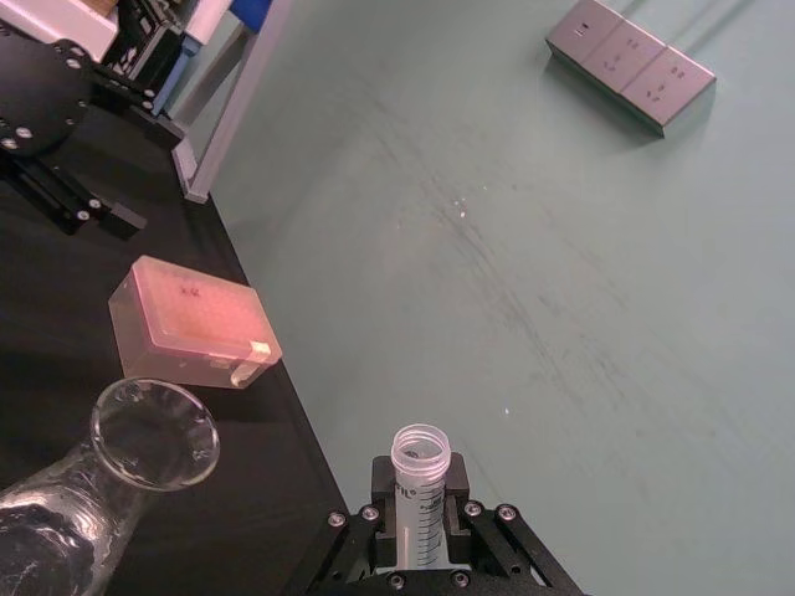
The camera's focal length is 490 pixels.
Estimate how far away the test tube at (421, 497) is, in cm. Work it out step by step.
Real span ≈ 1.4 cm
Opposite edges: (395, 497), (442, 497)
Apparent span = 442 - 395 = 47 px
Distance from the camera = focal length × real span / apparent span = 490 × 1.4 / 47 = 14.6 cm
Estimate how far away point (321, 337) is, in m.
0.961
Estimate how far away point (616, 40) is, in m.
0.710
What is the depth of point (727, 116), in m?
0.644
